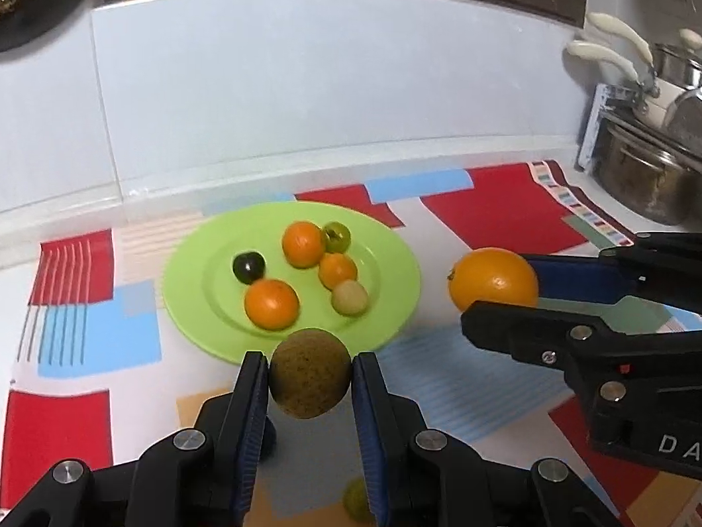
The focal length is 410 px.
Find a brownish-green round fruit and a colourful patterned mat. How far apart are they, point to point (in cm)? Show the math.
Brownish-green round fruit: pixel (310, 372), depth ≈ 11.3 cm
Colourful patterned mat: pixel (69, 426), depth ≈ 22.9 cm
Offset across the image ≈ 18.5 cm
Depth offset = 22.9 - 11.3 = 11.6 cm
Straight-line distance = sqrt(offset across the image^2 + depth offset^2) = sqrt(18.5^2 + 11.6^2) = 21.8 cm
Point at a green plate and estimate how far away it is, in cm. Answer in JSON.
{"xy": [380, 313], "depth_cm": 30.9}
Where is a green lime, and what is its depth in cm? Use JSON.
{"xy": [354, 500], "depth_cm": 18.5}
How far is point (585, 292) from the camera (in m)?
0.134
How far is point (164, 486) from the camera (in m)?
0.063
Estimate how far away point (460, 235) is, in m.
0.420
